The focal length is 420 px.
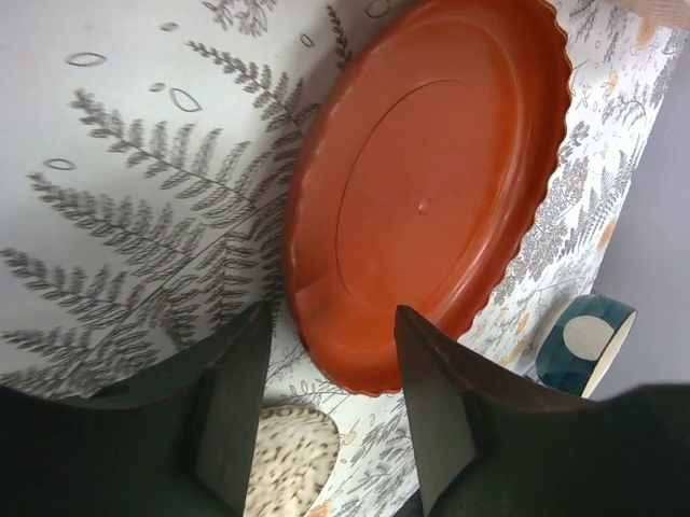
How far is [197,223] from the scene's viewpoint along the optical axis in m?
0.119

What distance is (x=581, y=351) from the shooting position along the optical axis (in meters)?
0.380

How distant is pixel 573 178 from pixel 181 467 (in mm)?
334

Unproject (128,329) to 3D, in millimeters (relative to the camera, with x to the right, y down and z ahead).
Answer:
(-58, 19, 118)

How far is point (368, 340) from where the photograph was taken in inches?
7.75

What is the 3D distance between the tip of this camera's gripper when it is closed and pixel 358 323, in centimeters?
4.3

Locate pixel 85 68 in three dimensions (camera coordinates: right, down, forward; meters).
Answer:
(-0.052, -0.040, 0.087)

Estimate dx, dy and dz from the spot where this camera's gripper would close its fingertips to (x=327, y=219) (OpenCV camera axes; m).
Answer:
(-0.002, -0.033, 0.000)

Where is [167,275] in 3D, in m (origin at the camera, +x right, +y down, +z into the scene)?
(-0.048, 0.004, 0.120)

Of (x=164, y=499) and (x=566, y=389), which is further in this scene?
(x=566, y=389)

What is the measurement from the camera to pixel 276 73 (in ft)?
0.381

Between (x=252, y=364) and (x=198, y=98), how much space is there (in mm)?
71

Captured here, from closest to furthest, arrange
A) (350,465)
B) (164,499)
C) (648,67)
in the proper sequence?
(164,499), (350,465), (648,67)

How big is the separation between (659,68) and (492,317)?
0.252m

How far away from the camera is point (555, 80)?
19.0 centimetres

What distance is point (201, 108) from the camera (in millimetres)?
106

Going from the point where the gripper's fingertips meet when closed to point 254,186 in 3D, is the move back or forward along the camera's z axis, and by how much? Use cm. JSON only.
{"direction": "back", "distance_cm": 2.2}

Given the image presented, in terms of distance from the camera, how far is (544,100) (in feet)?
0.659

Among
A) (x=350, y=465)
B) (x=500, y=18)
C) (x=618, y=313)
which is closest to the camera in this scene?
(x=500, y=18)

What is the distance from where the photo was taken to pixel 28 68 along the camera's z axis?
81 millimetres

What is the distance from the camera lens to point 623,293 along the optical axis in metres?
0.541

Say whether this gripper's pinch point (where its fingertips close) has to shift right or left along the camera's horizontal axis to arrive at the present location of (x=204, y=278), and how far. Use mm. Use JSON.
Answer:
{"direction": "left", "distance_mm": 39}

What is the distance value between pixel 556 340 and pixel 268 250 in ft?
1.166

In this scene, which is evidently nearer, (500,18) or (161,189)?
(161,189)

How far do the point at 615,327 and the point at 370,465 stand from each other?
0.844 ft

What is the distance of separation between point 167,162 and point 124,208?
16mm

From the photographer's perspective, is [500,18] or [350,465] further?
[350,465]
